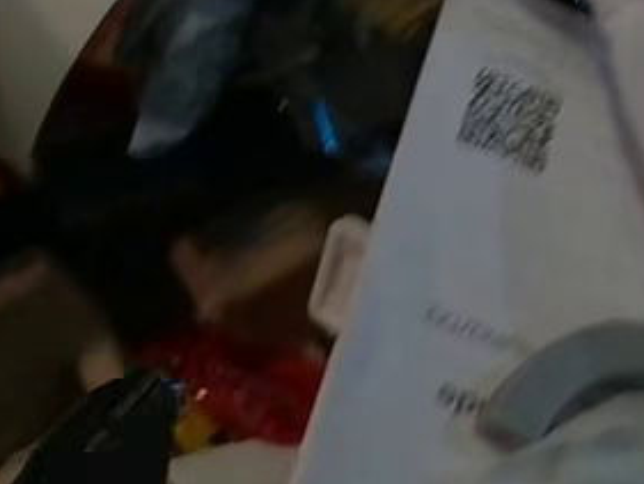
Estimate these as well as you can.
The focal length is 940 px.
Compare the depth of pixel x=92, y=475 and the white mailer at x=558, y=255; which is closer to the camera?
Pixel x=92, y=475.
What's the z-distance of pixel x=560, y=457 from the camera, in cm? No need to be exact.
15 cm.
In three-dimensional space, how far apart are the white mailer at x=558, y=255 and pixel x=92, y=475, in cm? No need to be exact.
11 cm.
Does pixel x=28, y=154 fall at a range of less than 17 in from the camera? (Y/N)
Y.
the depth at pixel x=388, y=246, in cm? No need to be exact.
17 cm.
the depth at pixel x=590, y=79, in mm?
188 mm.
